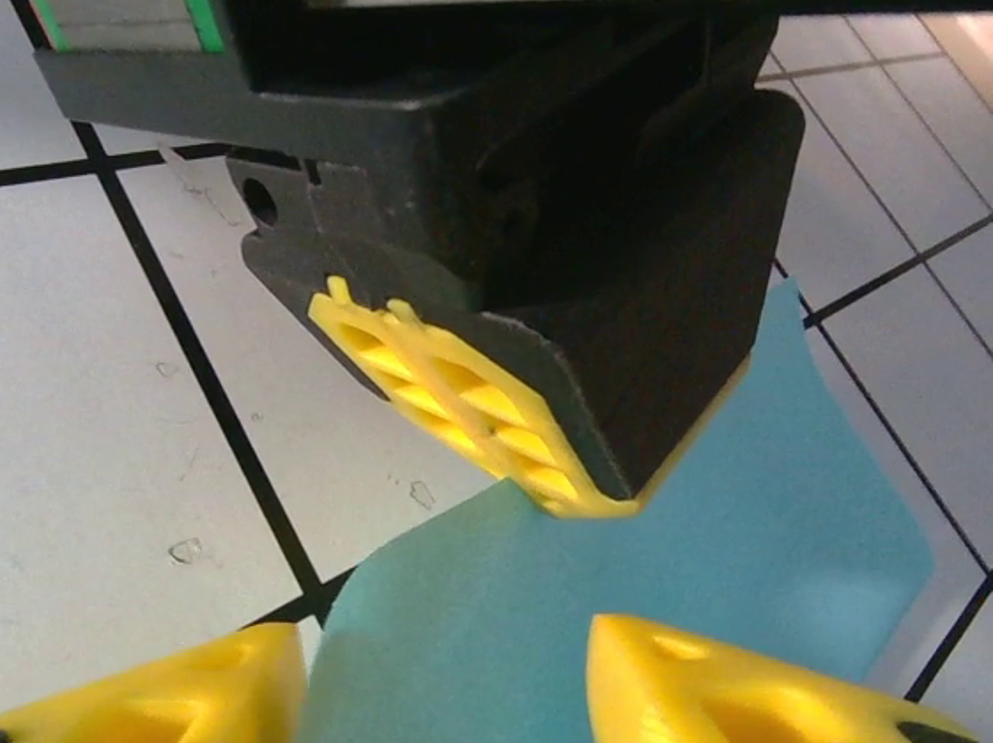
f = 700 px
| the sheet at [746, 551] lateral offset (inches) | 3.1 right |
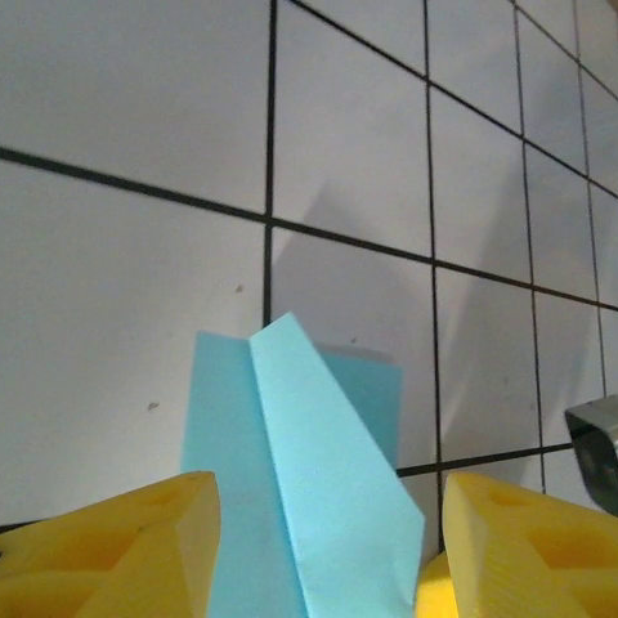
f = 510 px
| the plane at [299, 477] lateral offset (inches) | 0.4 left |
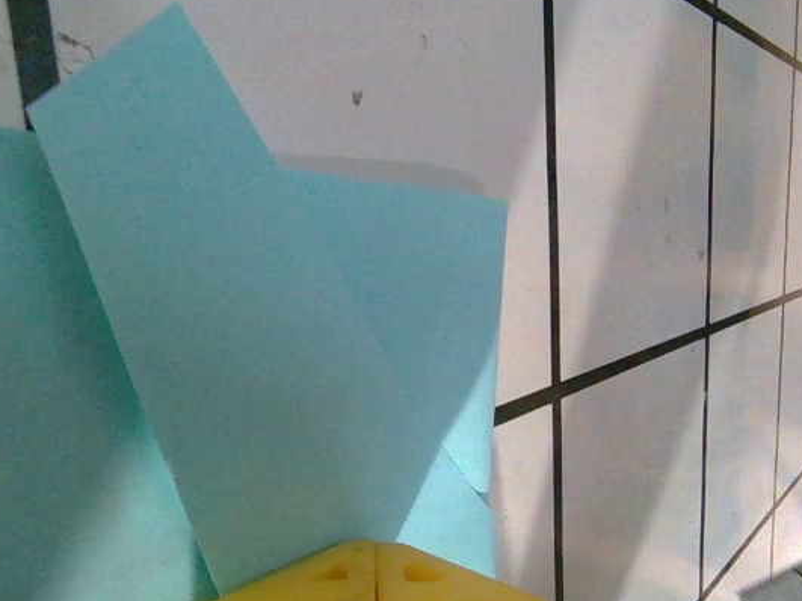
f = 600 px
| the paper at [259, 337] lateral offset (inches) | 0.5 left |
